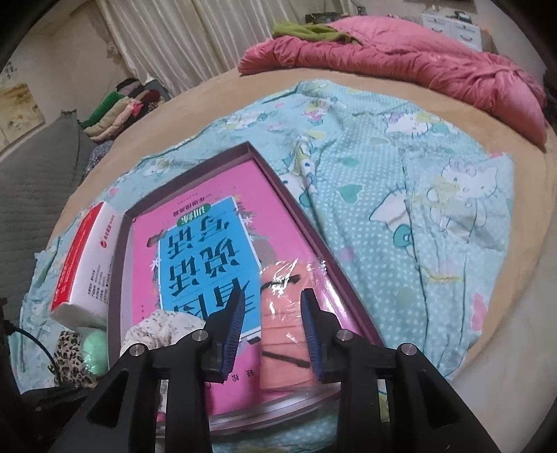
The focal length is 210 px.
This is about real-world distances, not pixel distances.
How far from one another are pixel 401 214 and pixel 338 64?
620 mm

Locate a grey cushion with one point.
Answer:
[31,181]

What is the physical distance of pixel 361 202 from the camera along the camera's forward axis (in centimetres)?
19.5

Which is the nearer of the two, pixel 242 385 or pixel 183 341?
pixel 183 341

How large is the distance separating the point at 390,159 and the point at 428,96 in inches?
12.08

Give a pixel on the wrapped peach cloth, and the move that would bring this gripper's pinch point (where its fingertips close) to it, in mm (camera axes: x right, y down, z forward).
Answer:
(289, 335), offset (9, 26, 1)

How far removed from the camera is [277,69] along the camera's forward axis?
72.7 cm

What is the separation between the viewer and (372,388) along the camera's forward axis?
5.0 centimetres

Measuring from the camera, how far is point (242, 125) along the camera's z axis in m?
0.406

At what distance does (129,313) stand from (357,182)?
29.7cm

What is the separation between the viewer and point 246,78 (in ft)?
2.619

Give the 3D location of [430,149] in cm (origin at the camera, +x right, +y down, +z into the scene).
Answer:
(19.6, -11.2, 20.1)

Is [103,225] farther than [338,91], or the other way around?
[338,91]

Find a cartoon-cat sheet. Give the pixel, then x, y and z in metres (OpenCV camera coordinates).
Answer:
(400, 181), at (0.132, -0.060, 0.192)

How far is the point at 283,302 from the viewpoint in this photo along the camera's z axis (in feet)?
0.477

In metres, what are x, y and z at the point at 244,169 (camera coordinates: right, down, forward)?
(-0.042, -0.097, 0.287)

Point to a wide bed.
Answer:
[487,331]

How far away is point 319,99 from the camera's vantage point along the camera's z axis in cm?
35.4

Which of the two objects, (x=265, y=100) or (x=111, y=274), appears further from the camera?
(x=265, y=100)

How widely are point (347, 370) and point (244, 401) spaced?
0.109 meters

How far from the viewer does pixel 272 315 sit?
143 millimetres

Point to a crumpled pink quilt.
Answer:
[418,59]
